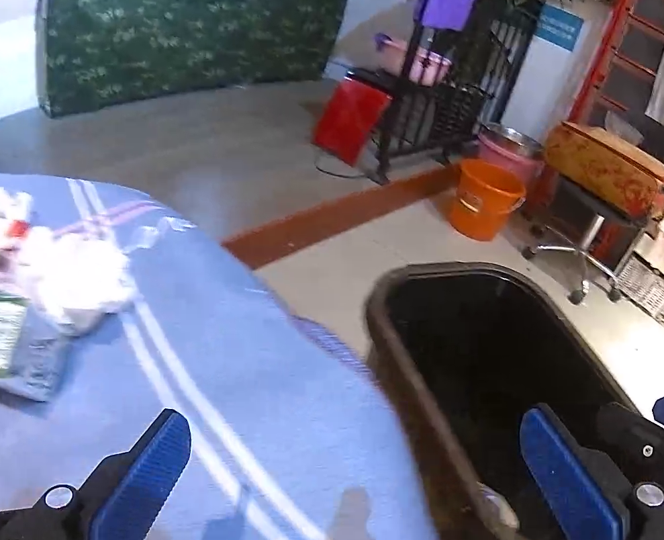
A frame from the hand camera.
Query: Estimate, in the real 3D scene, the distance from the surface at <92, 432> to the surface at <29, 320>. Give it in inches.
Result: Approx. 2.5 inches.
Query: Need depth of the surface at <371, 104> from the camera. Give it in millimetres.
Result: Approx. 1467 millimetres.
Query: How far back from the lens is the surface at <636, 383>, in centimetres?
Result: Approx. 110.2 centimetres.
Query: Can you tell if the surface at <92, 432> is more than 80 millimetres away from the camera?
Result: Yep.
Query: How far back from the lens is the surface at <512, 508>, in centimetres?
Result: Approx. 39.7 centimetres.
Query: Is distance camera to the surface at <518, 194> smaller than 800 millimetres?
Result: Nope.
